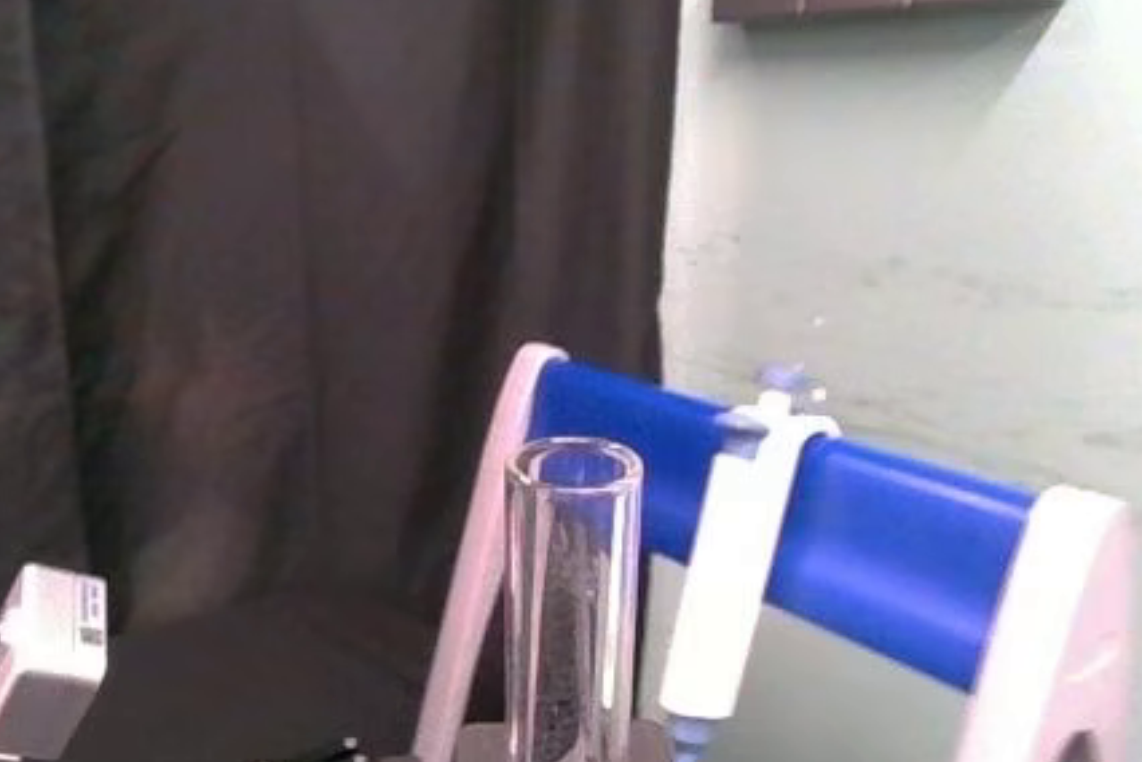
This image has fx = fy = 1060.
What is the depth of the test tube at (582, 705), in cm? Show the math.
Physical span ≈ 1.6 cm
Edge pixels: (508, 705), (631, 705)
Span in the image = 631 − 508 = 123 px
Distance from the camera = focal length × physical span ÷ span in the image = 1060 × 1.6 ÷ 123 = 13.8 cm
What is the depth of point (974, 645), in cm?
34.7
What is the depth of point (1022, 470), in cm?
73.7
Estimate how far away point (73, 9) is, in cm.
66.9
